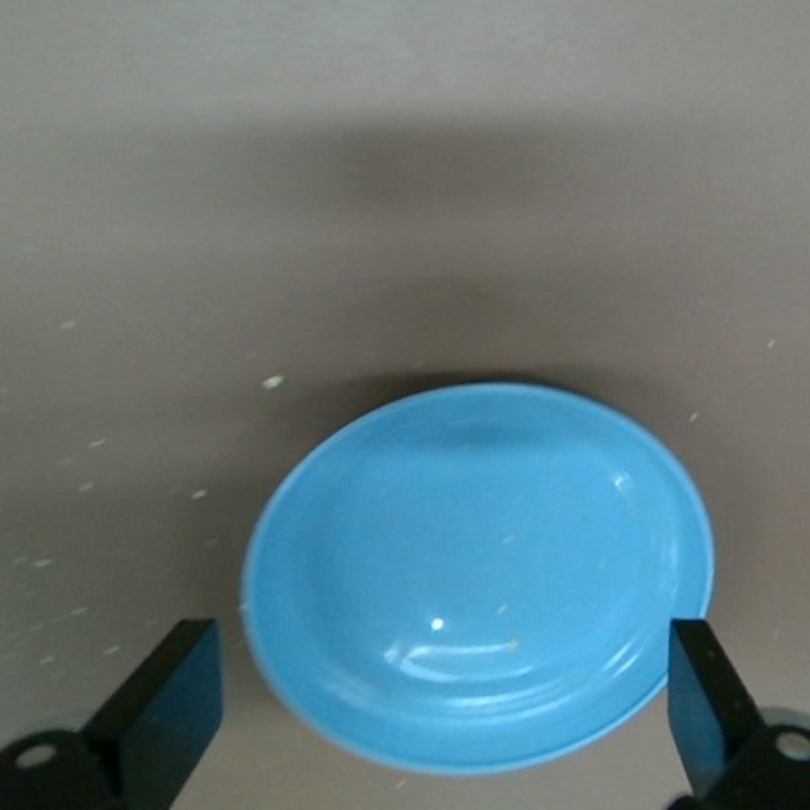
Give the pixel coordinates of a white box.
can't see any white box

